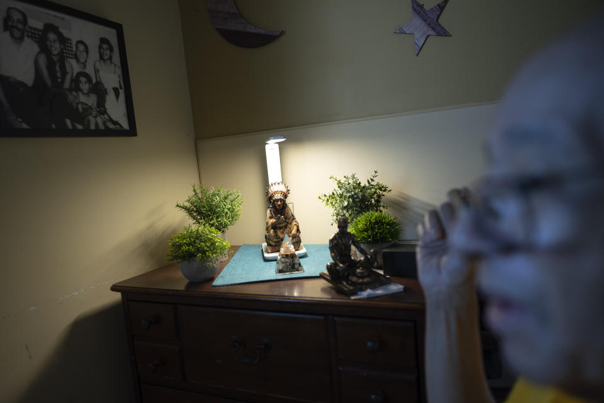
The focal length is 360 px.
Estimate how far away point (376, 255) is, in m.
1.324
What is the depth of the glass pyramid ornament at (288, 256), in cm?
136.2
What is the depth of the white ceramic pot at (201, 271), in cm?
135.2
